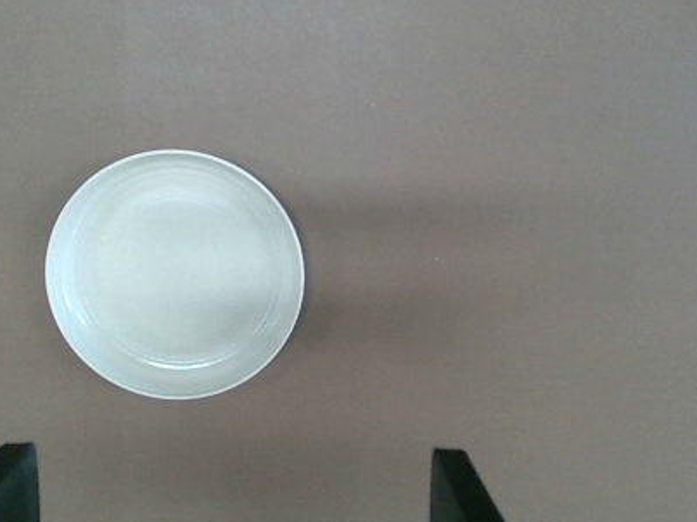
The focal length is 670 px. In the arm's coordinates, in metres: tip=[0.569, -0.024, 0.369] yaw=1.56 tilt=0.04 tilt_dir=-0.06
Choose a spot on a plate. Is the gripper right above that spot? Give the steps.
Plate: pixel (173, 258)
Going straight down, the gripper lands at: (266, 224)
Gap right in the picture ≈ -0.074 m
Gap up in the picture ≈ -0.028 m
Picture right, in the arm's axes = (cos(yaw), sin(yaw)) = (cos(1.56), sin(1.56)) = (0.011, 1.000)
Picture up, in the arm's axes = (-sin(yaw), cos(yaw)) = (-1.000, 0.011)
Move = gap right × picture right + gap up × picture up = -0.074 × (0.011, 1.000) + (-0.028) × (-1.000, 0.011) = (0.027, -0.074) m
New position = tip + move = (0.569, -0.024) + (0.027, -0.074) = (0.596, -0.098) m
Length of the move = √(0.027² + (-0.074)²) = 0.079 m
Lined up (within 0.02 m)? 0.079 ≥ 0.02, so no
